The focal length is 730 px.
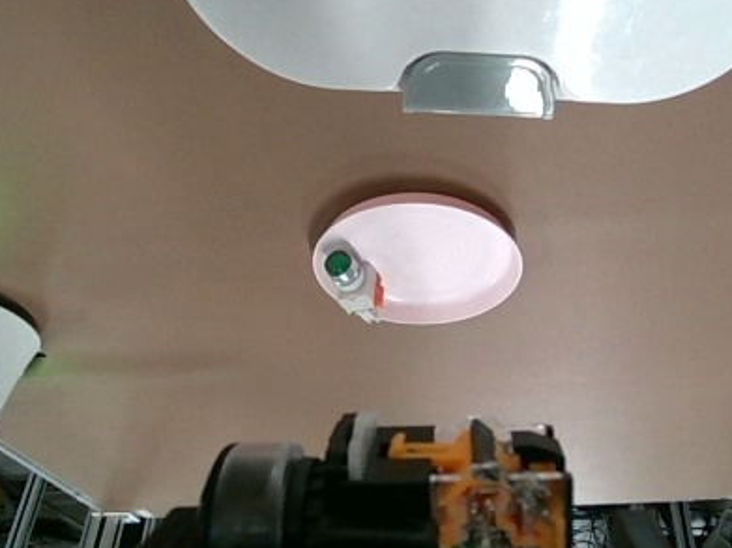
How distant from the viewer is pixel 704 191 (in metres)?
0.552

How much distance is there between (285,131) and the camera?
537 millimetres

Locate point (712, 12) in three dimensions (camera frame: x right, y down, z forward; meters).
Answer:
(0.127, -0.097, 0.253)

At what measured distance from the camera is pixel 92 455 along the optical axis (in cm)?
109.5

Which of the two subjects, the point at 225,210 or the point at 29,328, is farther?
the point at 29,328

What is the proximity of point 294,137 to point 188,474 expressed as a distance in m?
0.753

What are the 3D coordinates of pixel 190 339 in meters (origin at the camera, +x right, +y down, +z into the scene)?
(-0.184, 0.070, 0.797)

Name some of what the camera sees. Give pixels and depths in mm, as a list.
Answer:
- switch [497, 541]: 147 mm

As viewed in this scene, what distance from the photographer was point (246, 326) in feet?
2.520

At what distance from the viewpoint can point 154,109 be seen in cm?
53.0

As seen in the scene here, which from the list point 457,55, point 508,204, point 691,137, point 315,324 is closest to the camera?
point 457,55

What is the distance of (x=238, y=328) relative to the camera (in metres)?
0.773

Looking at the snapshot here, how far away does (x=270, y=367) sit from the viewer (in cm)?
84.1

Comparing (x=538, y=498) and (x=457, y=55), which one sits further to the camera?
(x=457, y=55)

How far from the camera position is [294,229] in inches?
24.74

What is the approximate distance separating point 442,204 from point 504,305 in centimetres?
17.9

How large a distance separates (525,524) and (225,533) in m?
0.060

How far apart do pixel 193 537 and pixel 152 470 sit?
3.479 ft
